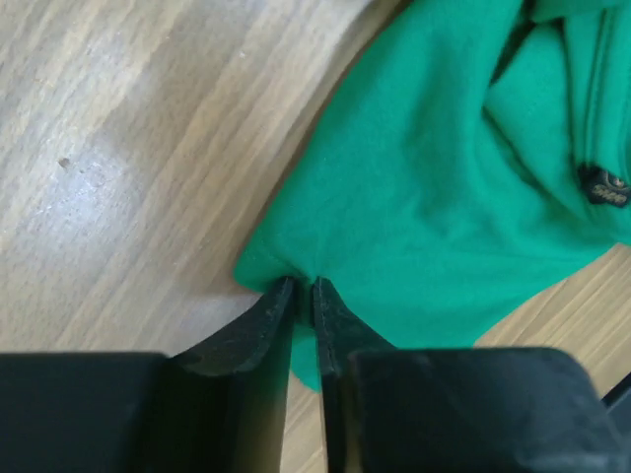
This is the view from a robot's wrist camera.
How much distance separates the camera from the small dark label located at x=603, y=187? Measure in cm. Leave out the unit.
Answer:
15.7
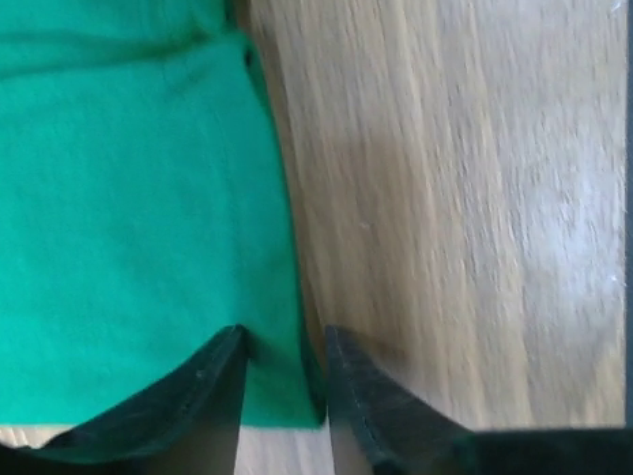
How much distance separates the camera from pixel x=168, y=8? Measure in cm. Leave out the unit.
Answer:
13.5
